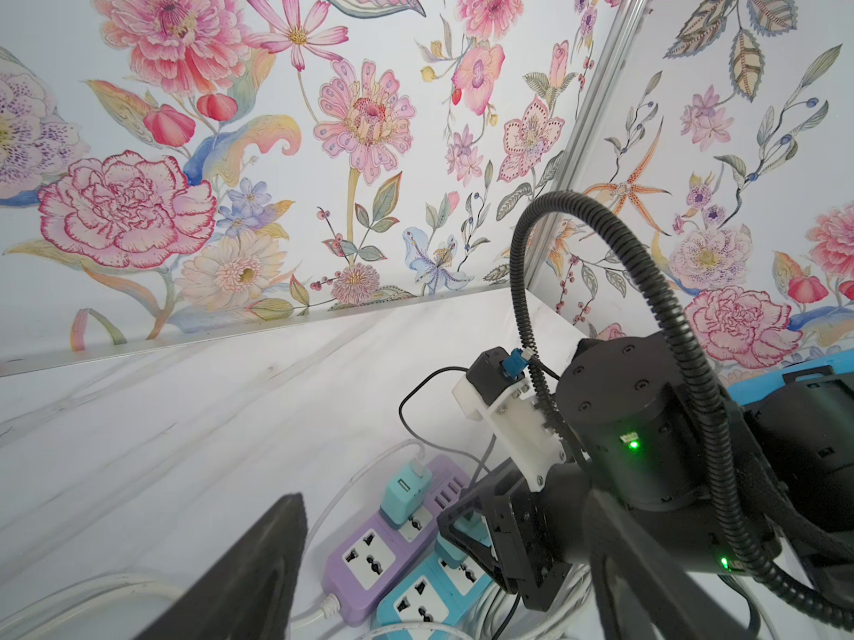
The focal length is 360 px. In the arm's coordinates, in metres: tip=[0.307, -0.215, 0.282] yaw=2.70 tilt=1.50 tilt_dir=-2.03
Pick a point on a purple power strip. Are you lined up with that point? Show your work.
Purple power strip: pixel (371, 561)
Going straight down, the gripper lands: below the picture
Error right in the picture ~ -0.003 m
Error up in the picture ~ 0.105 m
Picture right, in the arm's axes = (cos(yaw), sin(yaw)) = (cos(2.70), sin(2.70)) = (-0.904, 0.427)
Picture up, in the arm's axes = (-sin(yaw), cos(yaw)) = (-0.427, -0.904)
Move = error right * picture right + error up * picture up = -0.003 * (-0.904, 0.427) + 0.105 * (-0.427, -0.904) = (-0.042, -0.096) m
Goal = tip + move = (0.307, -0.215) + (-0.042, -0.096) = (0.265, -0.311) m
Distance to move = sqrt((-0.042)**2 + (-0.096)**2) = 0.105 m
Lined up (within 0.02 m)? 0.105 >= 0.02, so no
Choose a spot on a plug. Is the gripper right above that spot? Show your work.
Plug: pixel (410, 485)
Going straight down, the gripper lands: below the picture
Error right in the picture ~ 0.017 m
Error up in the picture ~ 0.142 m
Picture right, in the arm's axes = (cos(yaw), sin(yaw)) = (cos(2.70), sin(2.70)) = (-0.904, 0.427)
Picture up, in the arm's axes = (-sin(yaw), cos(yaw)) = (-0.427, -0.904)
Move = error right * picture right + error up * picture up = 0.017 * (-0.904, 0.427) + 0.142 * (-0.427, -0.904) = (-0.076, -0.121) m
Goal = tip + move = (0.307, -0.215) + (-0.076, -0.121) = (0.231, -0.336) m
Distance to move = sqrt((-0.076)**2 + (-0.121)**2) = 0.143 m
Lined up (within 0.02 m)? 0.143 >= 0.02, so no
